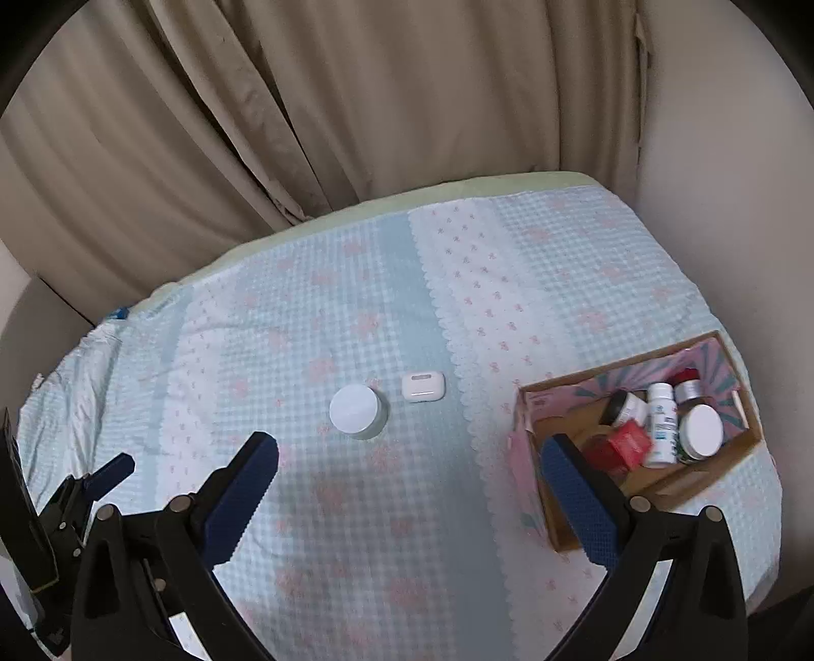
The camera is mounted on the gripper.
Question: Tell me the coordinates of the white lid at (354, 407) in the camera's frame of reference, where the axes are x right, y down, z forward, in mm.
Answer: (-66, 73, 387)

